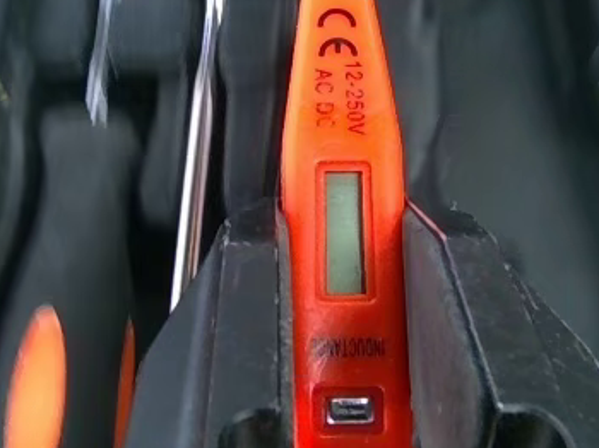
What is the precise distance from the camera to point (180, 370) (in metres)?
0.063

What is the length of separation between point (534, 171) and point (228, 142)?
0.063 m

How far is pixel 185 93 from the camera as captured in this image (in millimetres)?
135

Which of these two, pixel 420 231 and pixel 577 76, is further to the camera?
pixel 577 76

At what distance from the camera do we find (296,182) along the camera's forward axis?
94 millimetres

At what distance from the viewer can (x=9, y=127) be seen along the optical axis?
13.2 cm

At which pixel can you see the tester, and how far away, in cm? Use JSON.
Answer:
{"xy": [338, 221], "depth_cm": 9.3}

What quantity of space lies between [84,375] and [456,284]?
0.232 ft

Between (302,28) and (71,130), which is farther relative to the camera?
(71,130)

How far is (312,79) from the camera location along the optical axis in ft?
0.315

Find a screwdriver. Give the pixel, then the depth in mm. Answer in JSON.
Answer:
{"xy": [47, 406], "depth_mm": 113}

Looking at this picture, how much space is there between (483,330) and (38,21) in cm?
11.6

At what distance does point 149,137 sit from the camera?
134 millimetres

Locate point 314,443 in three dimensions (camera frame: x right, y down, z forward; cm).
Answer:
(0.2, 2.8, 8.9)

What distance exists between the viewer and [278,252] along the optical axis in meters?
0.078

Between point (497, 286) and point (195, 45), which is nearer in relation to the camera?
point (497, 286)

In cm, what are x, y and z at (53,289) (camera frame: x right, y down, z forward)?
(-4.3, 1.2, 11.9)

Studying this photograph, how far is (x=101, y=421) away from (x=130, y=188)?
4.3cm

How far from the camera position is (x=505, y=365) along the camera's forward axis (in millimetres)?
63
